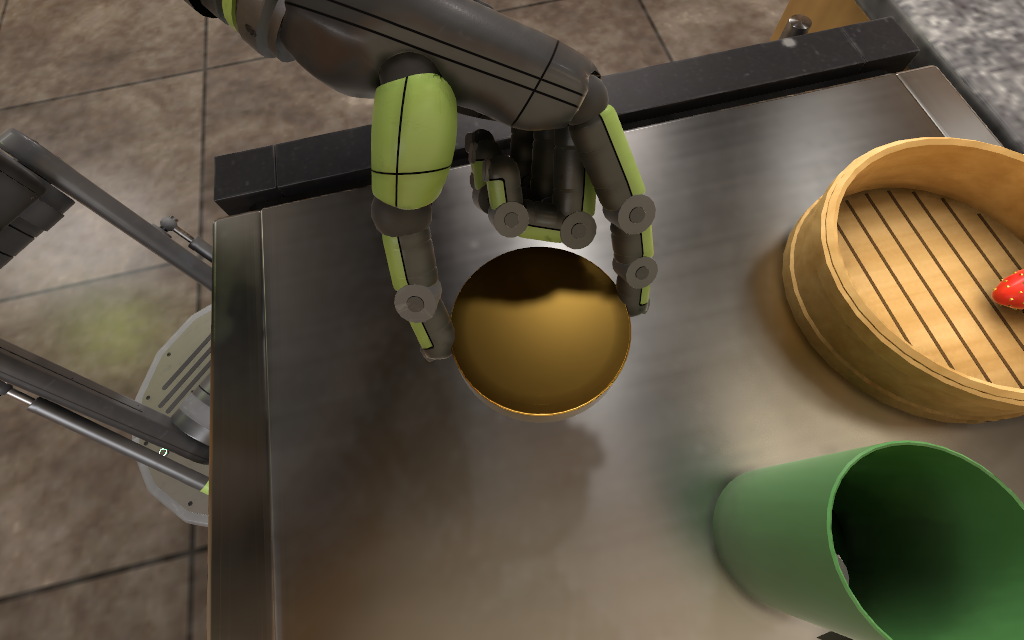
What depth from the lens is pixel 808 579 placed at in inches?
6.87

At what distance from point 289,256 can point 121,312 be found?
4.458 ft

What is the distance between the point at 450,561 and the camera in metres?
0.261

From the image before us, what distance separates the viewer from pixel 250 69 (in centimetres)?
168.1

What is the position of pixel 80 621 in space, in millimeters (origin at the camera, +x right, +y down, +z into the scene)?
(-948, 663, 1032)

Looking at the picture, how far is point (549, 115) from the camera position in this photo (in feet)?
0.509

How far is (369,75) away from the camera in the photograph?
0.152 metres

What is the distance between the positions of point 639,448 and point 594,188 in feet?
0.547

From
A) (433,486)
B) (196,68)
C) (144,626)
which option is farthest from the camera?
(196,68)

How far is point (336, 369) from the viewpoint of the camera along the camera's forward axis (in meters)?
0.306

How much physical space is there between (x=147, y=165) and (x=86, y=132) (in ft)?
0.979

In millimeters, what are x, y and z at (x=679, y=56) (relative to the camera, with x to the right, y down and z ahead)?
(579, -911, 1624)

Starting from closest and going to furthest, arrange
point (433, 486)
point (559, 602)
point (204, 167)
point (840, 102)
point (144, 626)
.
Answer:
point (559, 602) < point (433, 486) < point (840, 102) < point (144, 626) < point (204, 167)

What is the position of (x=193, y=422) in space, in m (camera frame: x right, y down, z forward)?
(-0.558, 0.180, 0.823)

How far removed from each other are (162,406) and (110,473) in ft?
1.292

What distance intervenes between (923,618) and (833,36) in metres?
0.445

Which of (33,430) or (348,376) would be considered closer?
(348,376)

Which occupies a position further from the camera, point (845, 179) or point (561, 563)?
point (845, 179)

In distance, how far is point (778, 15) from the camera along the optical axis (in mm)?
1683

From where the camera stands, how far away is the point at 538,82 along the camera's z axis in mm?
150

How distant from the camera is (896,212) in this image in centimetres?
32.6

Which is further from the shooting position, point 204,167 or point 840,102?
point 204,167

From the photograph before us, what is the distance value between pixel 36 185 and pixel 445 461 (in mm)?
726
